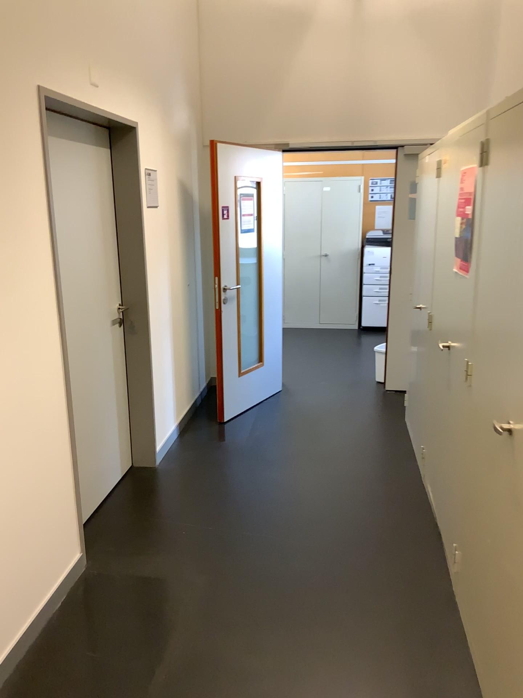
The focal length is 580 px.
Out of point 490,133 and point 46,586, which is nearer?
point 490,133

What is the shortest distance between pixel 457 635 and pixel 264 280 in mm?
3077

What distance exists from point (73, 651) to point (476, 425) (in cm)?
167

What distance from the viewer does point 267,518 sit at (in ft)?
9.88

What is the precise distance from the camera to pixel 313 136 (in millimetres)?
4605

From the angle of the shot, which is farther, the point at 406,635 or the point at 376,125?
the point at 376,125

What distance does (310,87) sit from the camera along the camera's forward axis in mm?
4562

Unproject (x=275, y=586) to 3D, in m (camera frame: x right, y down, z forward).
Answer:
(0.06, 1.04, 2.47)

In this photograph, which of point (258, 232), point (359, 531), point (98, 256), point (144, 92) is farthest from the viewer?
point (258, 232)

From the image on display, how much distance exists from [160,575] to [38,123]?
6.25 ft

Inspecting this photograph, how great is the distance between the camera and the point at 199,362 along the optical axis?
16.0ft

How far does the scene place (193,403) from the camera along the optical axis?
476 cm

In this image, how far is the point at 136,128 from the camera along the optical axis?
316cm

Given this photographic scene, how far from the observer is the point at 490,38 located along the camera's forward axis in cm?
429

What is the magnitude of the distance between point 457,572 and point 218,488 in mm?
1491

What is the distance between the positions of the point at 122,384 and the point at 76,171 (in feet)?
4.16

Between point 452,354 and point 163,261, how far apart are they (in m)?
2.01

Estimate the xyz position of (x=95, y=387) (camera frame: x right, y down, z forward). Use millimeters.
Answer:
(-886, 246, 3107)

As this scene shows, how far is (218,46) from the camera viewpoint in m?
4.57

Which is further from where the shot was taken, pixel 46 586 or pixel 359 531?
pixel 359 531

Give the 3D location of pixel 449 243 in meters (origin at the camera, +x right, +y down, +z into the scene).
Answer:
(0.84, -0.44, 2.56)

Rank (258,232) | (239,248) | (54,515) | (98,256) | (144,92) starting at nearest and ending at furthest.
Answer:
(54,515) < (98,256) < (144,92) < (239,248) < (258,232)

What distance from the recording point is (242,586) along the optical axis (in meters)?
2.47
